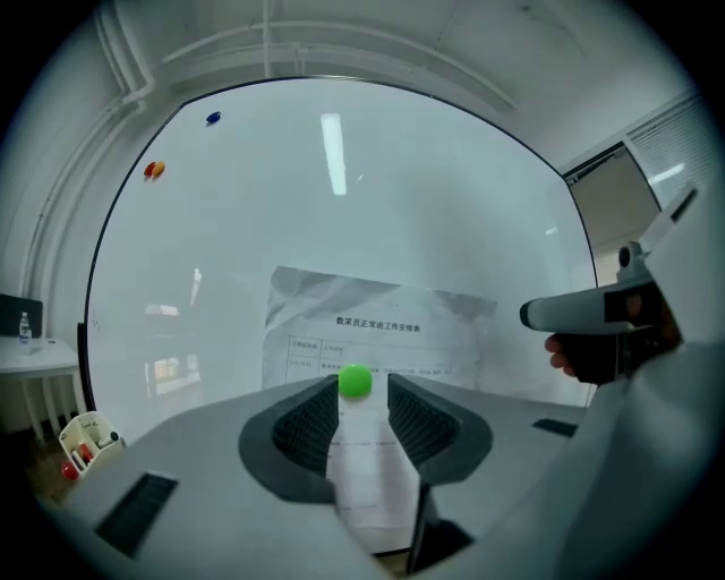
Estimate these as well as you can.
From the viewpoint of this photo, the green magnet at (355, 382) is 14 cm away.
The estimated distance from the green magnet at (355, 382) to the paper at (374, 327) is 5 cm.
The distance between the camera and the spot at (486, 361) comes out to 16 cm.
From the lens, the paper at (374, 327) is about 15 cm away.
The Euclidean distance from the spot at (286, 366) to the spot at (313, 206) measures 15 cm.
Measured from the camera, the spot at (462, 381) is 16 cm away.
